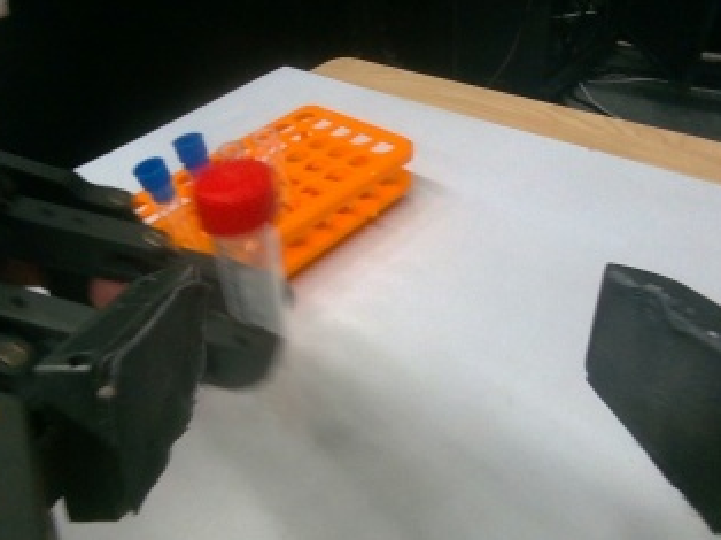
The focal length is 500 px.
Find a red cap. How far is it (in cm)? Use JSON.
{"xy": [233, 184], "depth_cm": 11.5}
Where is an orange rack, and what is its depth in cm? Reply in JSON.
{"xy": [340, 159], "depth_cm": 35.7}
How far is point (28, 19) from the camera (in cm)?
80.6
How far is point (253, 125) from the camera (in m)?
0.526
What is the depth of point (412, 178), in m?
0.380
